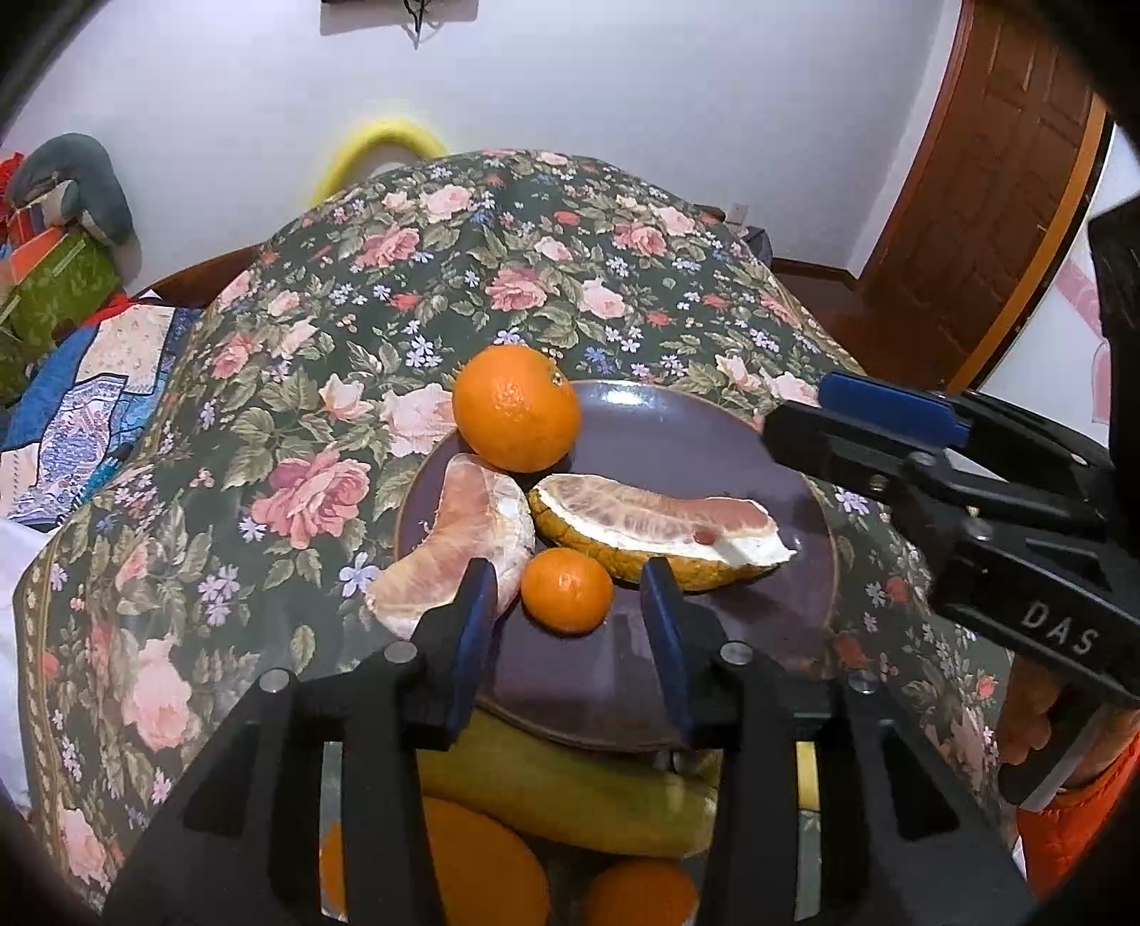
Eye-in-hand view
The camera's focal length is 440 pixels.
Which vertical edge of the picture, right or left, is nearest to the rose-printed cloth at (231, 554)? Left.
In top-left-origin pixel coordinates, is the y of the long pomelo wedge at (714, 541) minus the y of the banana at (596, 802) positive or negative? Negative.
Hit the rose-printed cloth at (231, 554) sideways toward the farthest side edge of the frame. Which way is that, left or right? Right.
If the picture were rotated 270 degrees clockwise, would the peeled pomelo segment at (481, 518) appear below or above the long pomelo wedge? Below.
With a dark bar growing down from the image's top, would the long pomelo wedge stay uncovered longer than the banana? No.
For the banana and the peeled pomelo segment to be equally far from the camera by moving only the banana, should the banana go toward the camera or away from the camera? Away from the camera.
